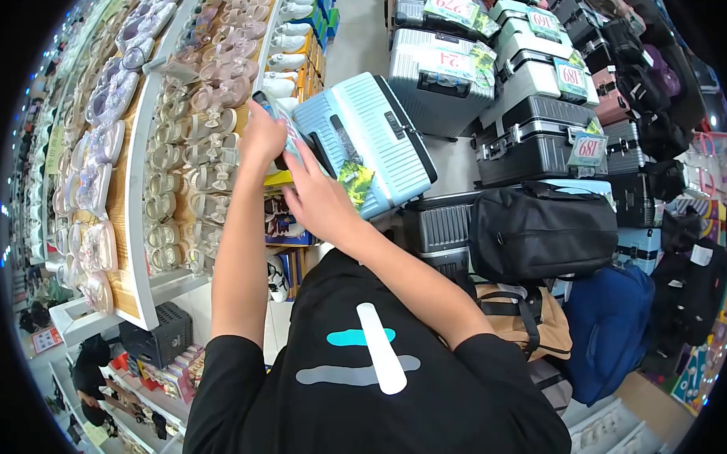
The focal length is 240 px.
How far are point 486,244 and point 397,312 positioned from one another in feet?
1.178

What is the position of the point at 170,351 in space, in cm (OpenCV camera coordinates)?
(-142.2, 89.7, 117.5)

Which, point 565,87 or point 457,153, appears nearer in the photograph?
point 565,87

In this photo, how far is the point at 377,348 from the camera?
30.2 cm

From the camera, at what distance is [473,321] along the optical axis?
0.305 metres

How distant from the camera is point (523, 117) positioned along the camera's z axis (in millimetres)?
692

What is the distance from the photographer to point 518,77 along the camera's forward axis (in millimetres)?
700

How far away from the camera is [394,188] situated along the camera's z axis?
0.687 metres

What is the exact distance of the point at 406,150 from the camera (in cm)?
67.2

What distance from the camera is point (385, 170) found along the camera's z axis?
0.685 m

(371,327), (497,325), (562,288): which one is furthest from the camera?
(562,288)

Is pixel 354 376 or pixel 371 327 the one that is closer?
pixel 354 376

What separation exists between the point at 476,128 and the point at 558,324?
113.1cm

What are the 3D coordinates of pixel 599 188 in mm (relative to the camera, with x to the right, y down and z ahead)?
(900, -151, 587)

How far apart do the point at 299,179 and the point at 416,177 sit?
43.3 cm

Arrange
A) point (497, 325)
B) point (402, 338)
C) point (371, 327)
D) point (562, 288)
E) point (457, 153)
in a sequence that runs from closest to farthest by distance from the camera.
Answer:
point (402, 338) < point (371, 327) < point (497, 325) < point (562, 288) < point (457, 153)

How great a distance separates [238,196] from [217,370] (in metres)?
0.225

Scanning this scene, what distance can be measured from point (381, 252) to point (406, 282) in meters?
0.054

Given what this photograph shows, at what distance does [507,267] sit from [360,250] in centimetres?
39.1

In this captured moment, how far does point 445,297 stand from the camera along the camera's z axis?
0.317 m

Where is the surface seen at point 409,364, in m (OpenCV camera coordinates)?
(0.054, 0.167, 0.256)

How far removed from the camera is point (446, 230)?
0.693 m

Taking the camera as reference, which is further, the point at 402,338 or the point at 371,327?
the point at 371,327
